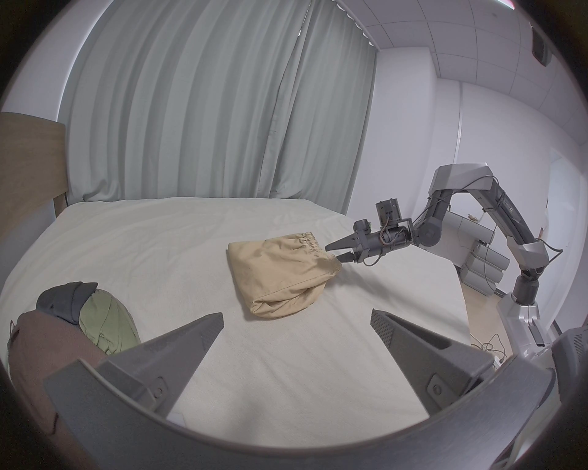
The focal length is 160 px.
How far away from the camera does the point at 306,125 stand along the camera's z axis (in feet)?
4.17

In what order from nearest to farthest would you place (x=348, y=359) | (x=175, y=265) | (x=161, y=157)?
(x=348, y=359), (x=175, y=265), (x=161, y=157)

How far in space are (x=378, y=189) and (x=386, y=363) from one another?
2.05 m

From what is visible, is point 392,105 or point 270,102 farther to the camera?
point 392,105

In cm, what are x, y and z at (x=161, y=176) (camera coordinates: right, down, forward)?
(-81.9, -36.6, 77.6)

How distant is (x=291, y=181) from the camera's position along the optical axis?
4.772 feet

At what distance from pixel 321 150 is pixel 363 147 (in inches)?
31.47

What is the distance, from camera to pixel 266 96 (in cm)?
96.8

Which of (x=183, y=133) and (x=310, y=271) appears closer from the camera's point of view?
(x=310, y=271)

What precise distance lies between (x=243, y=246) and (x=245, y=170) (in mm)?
965

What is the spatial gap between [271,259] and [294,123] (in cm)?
132.1

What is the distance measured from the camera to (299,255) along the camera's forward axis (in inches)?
15.95

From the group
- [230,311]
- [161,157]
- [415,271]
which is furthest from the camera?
[161,157]

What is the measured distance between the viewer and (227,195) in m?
1.14

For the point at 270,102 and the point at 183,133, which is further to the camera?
the point at 270,102

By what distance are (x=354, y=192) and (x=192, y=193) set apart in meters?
1.92

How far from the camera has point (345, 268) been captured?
483mm

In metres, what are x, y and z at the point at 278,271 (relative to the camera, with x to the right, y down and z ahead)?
(-0.033, 0.075, 0.329)

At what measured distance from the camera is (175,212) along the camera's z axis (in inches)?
25.30

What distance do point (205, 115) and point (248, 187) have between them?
629mm

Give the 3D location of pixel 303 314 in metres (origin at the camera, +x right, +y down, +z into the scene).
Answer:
(0.020, 0.157, 0.296)

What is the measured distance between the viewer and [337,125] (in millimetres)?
1485

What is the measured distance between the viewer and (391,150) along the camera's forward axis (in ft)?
5.33
